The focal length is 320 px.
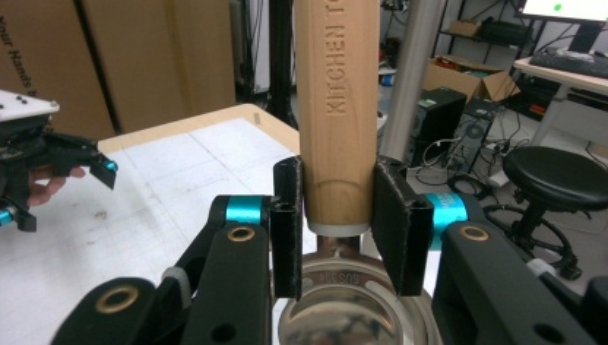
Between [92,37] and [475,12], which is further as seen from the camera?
[475,12]

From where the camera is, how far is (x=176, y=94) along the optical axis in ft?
6.187

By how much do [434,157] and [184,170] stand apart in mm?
1529

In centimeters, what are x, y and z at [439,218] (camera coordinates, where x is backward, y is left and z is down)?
(-7.7, -3.3, 1.1)

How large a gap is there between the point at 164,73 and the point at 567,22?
76.32 inches

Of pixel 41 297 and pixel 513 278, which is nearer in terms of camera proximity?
pixel 513 278

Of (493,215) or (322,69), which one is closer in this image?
(322,69)

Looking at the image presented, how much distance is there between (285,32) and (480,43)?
89.49 inches

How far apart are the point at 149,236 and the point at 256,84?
1844 millimetres

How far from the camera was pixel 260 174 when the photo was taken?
1.826ft

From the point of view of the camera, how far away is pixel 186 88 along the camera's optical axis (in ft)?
6.268

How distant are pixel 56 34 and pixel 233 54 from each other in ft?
3.164

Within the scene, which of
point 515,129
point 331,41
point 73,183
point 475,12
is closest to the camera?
point 331,41

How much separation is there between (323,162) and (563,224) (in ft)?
6.111

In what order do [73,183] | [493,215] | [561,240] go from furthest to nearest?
[493,215], [561,240], [73,183]

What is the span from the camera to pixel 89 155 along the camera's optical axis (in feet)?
1.279

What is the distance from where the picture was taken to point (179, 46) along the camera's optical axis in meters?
1.775

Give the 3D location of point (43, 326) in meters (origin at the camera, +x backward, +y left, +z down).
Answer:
(-0.322, 0.266, 0.157)

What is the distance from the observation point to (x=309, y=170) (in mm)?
99

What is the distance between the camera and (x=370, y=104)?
0.093m

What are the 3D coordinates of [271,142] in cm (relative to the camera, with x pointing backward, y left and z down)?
(-65.2, 6.7, -6.1)

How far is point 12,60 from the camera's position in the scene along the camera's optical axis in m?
1.424

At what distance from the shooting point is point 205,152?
0.610 m
